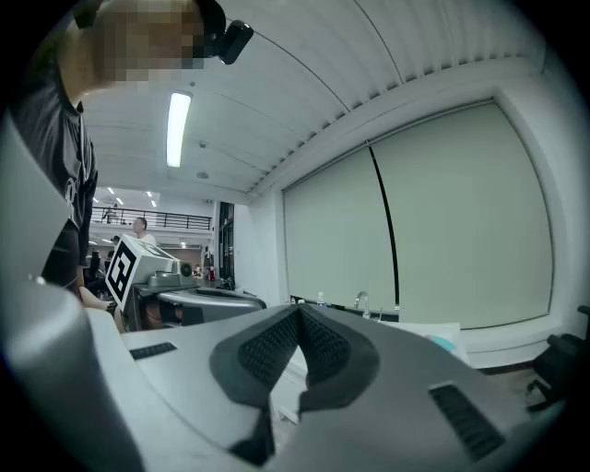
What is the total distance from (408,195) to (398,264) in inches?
28.76

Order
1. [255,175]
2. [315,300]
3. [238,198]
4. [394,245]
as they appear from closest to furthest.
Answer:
[394,245]
[315,300]
[255,175]
[238,198]

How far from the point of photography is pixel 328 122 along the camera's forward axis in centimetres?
158.3

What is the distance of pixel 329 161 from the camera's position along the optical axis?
1.95 m

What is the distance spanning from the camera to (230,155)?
6.690ft

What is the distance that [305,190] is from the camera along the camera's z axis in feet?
7.68

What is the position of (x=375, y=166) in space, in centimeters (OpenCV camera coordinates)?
(95.1, -85.7, 147.0)

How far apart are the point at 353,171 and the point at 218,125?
1.92 meters

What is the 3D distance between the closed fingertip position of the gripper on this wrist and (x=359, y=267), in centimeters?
172.4

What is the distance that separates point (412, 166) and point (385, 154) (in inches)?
14.19

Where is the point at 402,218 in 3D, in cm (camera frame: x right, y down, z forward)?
(110.3, -19.4, 126.3)

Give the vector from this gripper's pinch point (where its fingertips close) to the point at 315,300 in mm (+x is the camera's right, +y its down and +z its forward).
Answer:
(295, 974, 2011)

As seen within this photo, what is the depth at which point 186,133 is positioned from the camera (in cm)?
137.2

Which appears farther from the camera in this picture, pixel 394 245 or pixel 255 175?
pixel 255 175

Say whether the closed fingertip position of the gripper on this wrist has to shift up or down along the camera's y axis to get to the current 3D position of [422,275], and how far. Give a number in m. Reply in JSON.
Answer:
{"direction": "down", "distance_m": 0.331}

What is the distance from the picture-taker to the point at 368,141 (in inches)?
58.70

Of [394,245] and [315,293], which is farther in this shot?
[315,293]

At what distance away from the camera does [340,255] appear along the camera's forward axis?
71.63 inches

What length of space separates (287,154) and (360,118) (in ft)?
4.34

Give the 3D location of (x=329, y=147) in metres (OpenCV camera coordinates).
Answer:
(0.444, -1.238, 1.733)

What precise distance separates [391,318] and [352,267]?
76.8 centimetres

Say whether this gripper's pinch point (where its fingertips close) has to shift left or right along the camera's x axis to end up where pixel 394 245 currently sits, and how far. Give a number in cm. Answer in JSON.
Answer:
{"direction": "right", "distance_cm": 104.7}

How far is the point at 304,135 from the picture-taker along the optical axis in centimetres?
183.4

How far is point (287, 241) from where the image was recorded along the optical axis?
2.66 meters

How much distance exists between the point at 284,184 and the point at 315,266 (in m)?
1.67

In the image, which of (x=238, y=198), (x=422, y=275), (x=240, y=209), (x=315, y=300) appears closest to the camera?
(x=422, y=275)

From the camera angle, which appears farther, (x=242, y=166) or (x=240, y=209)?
(x=240, y=209)
